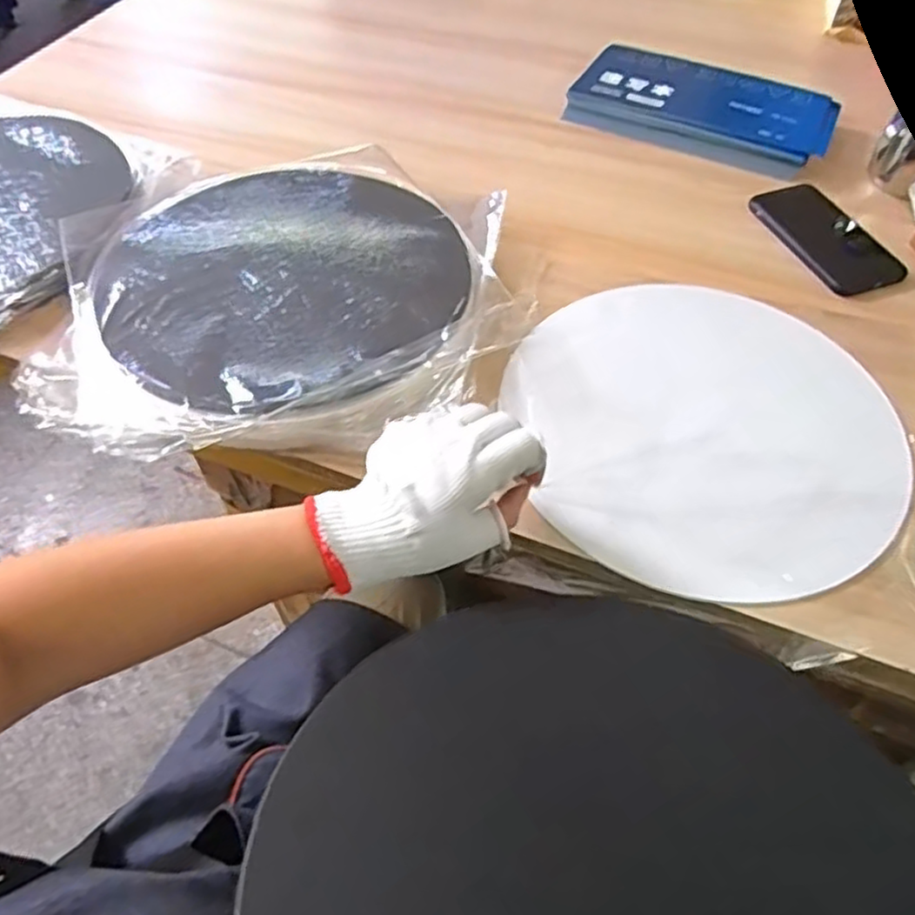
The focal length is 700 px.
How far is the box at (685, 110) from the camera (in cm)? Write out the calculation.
Endpoints: (573, 82), (828, 148)
Actual size ≈ 29.1 cm
Apparent size = √((828 − 573)² + (148 − 82)²) = 263 px
Depth = focal length × actual size ÷ apparent size = 700 × 29.1 ÷ 263 = 77.5 cm
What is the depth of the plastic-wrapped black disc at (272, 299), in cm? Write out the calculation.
Endpoints: (77, 413), (529, 311)
Actual size ≈ 39.6 cm
Apparent size = √((529 − 77)² + (413 − 311)²) = 463 px
Depth = focal length × actual size ÷ apparent size = 700 × 39.6 ÷ 463 = 59.9 cm
